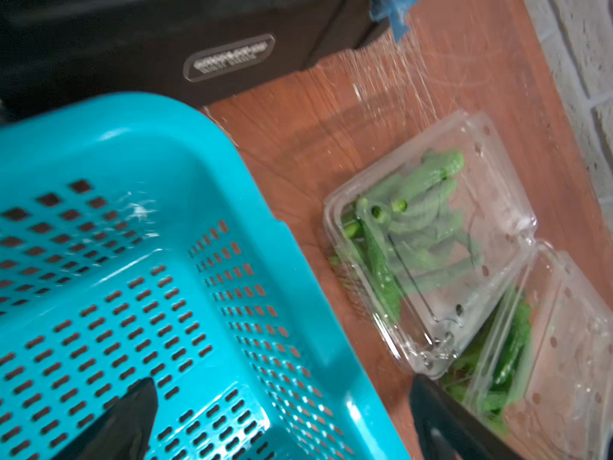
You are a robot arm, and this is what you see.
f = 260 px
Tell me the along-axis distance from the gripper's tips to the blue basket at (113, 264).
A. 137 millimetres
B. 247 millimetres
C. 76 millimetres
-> C
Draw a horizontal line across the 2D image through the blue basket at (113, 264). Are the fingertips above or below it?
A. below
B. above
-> A
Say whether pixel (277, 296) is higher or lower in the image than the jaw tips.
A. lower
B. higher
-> B
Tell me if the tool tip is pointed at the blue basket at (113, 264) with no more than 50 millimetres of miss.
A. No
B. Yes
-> A
